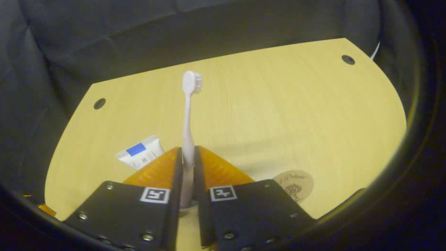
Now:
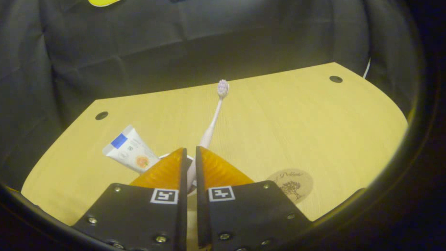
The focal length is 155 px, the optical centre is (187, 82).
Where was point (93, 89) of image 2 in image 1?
[88, 72]
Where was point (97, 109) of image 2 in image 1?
[94, 96]
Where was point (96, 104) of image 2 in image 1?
[93, 89]
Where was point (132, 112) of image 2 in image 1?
[131, 98]
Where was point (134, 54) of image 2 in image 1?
[125, 32]
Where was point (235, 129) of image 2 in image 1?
[240, 119]
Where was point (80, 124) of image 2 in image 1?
[80, 115]
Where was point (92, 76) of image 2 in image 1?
[85, 60]
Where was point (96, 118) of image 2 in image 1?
[95, 106]
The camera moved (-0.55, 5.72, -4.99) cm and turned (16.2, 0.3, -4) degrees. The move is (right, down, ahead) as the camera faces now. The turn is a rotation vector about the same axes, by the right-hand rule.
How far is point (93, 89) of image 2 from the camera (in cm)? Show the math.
In image 1: (88, 72)
Lens distortion: too large to triangulate
Depth by eye ≈ 70.9 cm
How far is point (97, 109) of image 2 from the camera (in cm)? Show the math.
In image 1: (94, 96)
Lens distortion: too large to triangulate
Depth by eye ≈ 55.0 cm
